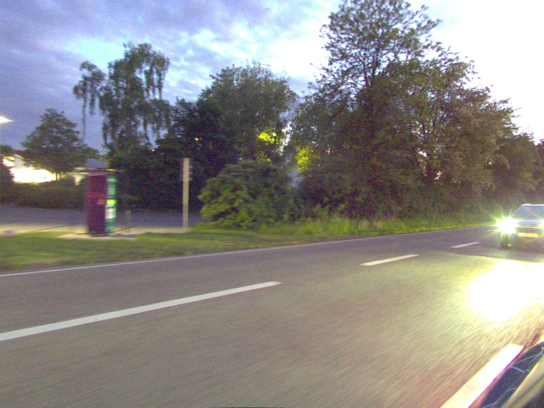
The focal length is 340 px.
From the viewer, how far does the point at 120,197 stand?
27487mm

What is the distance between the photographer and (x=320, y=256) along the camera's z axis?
9.64m

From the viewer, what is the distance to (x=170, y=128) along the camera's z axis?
97.6 ft

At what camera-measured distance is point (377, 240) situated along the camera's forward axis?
46.5ft

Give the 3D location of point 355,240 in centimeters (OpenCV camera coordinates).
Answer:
(338, 143, 1402)

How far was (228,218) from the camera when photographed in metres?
16.4

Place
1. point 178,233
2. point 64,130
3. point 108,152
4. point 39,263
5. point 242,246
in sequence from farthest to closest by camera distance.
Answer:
point 64,130
point 108,152
point 178,233
point 242,246
point 39,263

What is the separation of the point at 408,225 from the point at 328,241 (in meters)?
12.4

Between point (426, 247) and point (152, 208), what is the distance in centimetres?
2220

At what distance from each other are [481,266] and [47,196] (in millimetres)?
29693

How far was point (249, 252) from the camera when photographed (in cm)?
1012

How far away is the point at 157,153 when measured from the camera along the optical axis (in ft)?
94.8

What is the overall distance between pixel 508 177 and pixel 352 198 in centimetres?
3400

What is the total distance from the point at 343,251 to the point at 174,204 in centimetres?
2083

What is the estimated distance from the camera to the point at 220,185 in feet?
55.5

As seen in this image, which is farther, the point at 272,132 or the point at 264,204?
the point at 272,132

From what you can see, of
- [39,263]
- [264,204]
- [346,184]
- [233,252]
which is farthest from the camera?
[346,184]

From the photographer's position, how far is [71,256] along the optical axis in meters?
8.10

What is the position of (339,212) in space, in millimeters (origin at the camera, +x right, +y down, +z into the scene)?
(4083, 510, 20873)

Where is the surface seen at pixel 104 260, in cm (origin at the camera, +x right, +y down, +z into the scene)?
(-403, 132, 791)

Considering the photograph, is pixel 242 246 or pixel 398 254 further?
pixel 242 246

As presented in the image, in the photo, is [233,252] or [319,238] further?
[319,238]

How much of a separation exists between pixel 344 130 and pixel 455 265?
62.5 feet
